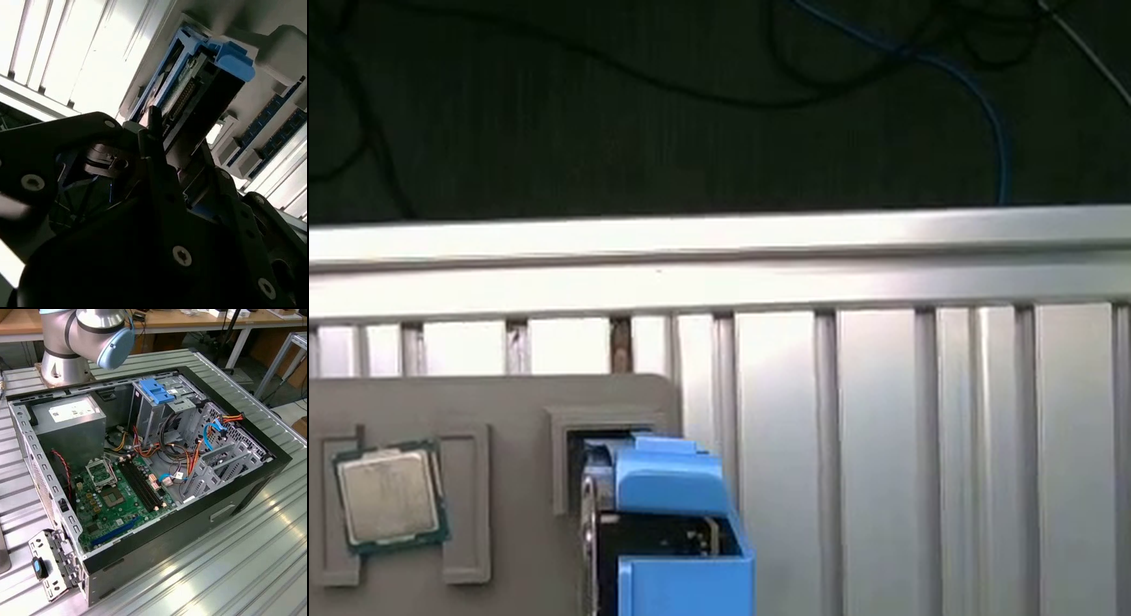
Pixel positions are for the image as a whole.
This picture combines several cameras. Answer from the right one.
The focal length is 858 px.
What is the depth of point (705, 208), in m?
1.18
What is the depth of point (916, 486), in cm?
33.7
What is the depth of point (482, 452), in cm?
31.2
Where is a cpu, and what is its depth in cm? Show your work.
Position in the image: (388, 495)
Edge pixels: (340, 506), (441, 490)
Apparent size = √((441 − 340)² + (506 − 490)²) = 102 px
Actual size ≈ 3.7 cm
Distance = focal length × actual size ÷ apparent size = 858 × 3.7 ÷ 102 = 31.1 cm
